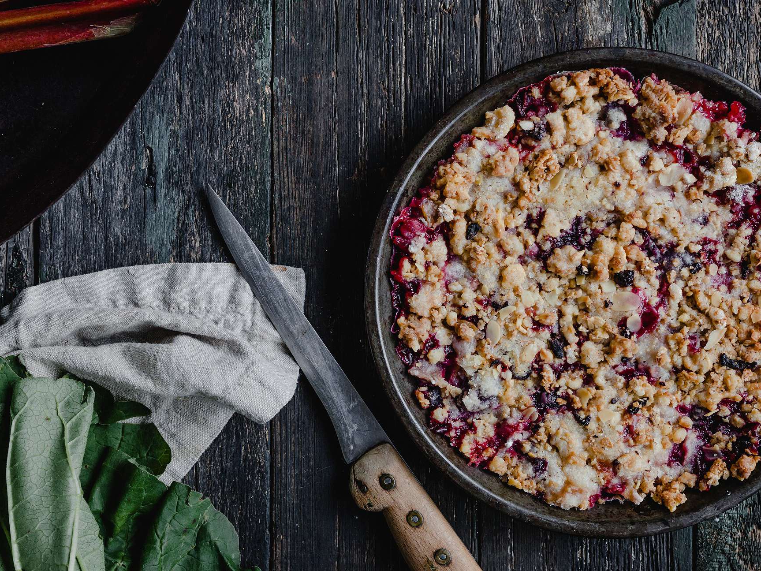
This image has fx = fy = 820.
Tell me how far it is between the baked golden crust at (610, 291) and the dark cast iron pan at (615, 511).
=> 4.8 inches
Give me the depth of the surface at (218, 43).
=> 19.2 inches
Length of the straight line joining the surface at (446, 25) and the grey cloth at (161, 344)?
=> 9.9 inches
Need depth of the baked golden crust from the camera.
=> 17.7 inches
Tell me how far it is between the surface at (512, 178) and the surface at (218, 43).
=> 7.5 inches
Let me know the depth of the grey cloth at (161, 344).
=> 18.6 inches
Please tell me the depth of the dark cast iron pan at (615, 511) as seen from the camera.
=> 17.7 inches
